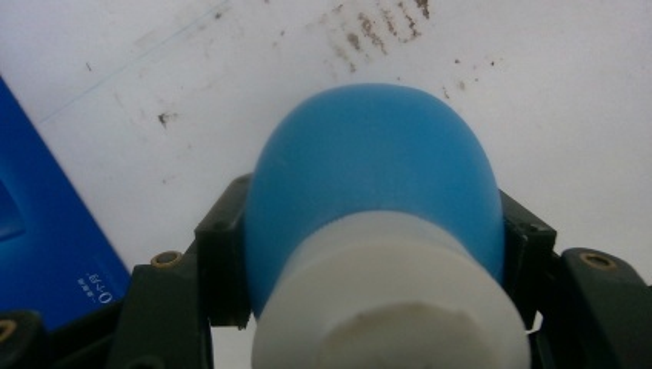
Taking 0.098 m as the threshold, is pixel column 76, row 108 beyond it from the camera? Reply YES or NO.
YES
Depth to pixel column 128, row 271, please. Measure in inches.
9.8
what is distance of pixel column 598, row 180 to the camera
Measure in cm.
21.6
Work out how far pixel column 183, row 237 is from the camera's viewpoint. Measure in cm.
24.2
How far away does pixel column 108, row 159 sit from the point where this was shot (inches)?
9.1
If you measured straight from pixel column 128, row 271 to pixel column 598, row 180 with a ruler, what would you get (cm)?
33.4
